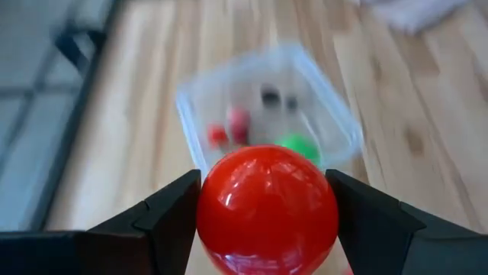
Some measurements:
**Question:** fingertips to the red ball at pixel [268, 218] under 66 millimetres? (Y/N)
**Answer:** Y

